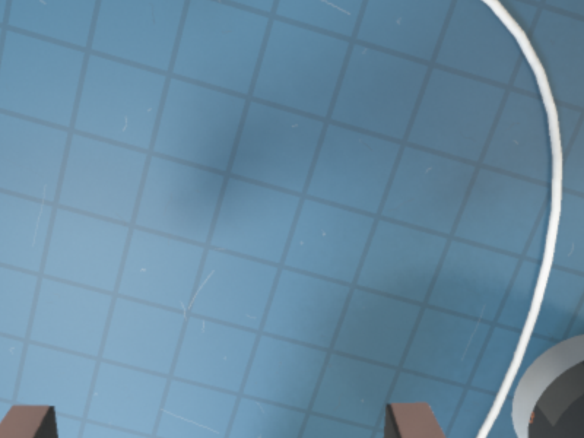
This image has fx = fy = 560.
(1) what is distance of pixel column 193, row 186 to the camera
Answer in centimeters. Use a full sentence.
Solution: In camera coordinates, pixel column 193, row 186 has a depth of 21.7 centimetres.
(2) what is distance of pixel column 203, row 89 to the camera
Answer in centimeters. Use a full sentence.
Solution: In camera coordinates, pixel column 203, row 89 has a depth of 20.6 centimetres.
(3) what is distance of pixel column 346, row 418 to the camera
Answer in centimeters. Use a full sentence.
Solution: In camera coordinates, pixel column 346, row 418 has a depth of 25.3 centimetres.
(4) what is distance of pixel column 142, row 114 to the camera
Answer in centimeters. Use a full sentence.
Solution: In camera coordinates, pixel column 142, row 114 has a depth of 20.8 centimetres.
(5) what is distance of pixel column 416, row 32 to the camera
Answer in centimeters. Use a full sentence.
Solution: In camera coordinates, pixel column 416, row 32 has a depth of 20.3 centimetres.
(6) what is distance of pixel column 510, row 371 to the camera
Answer in centimeters. Use a full sentence.
Solution: In camera coordinates, pixel column 510, row 371 has a depth of 24.6 centimetres.
